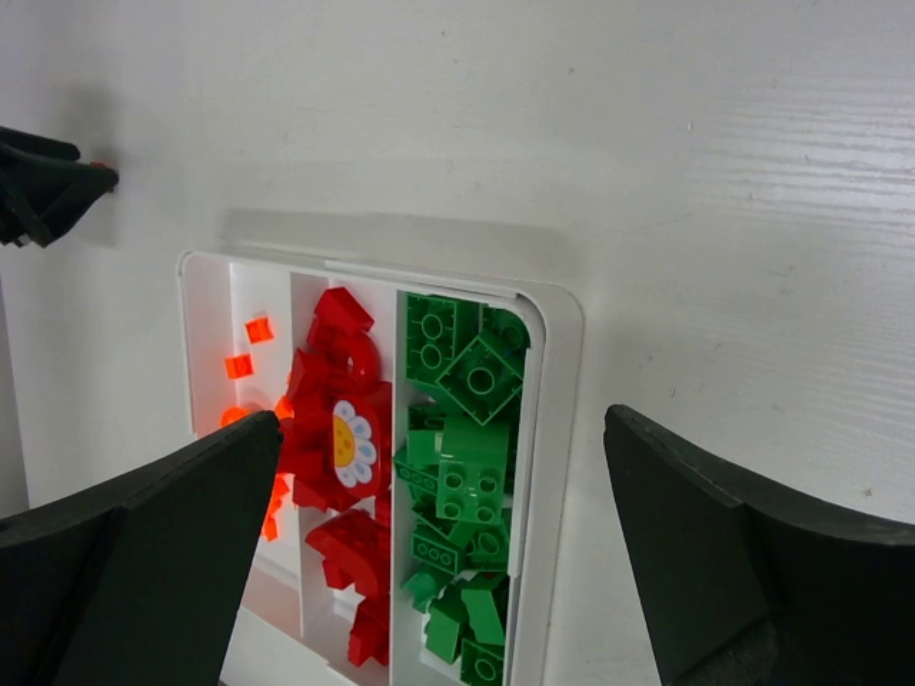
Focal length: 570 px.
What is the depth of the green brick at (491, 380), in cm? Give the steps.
Physical span ≈ 3.4 cm
Endpoints: (462, 353), (513, 401)
Span in pixels = √((513 - 462)² + (401 - 353)²) = 70 px
Depth = focal length × physical span / span in pixels = 570 × 3.4 / 70 = 27.7 cm
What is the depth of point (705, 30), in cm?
23.1
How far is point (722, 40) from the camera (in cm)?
22.8
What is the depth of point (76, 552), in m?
0.07
